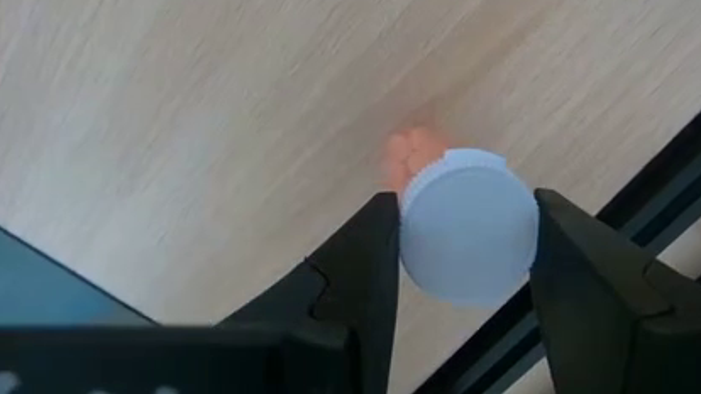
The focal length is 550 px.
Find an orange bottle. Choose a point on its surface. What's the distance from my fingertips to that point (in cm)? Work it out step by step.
Where the fingertips would meet: at (458, 218), depth ≈ 10.9 cm
Orange bottle: at (461, 244), depth ≈ 9.9 cm
Forward = object depth − fingertip depth = 9.9 − 10.9 = -1.0 cm
Right of the fingertips ≈ 0.0 cm
Down from the fingertips ≈ 0.3 cm
Distance = √(forward² + right² + down²) = √((-1.0)² + 0.0² + 0.3²) = 1.0 cm
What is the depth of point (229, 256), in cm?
17.9
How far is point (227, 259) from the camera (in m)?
0.179
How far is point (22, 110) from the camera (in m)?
0.165
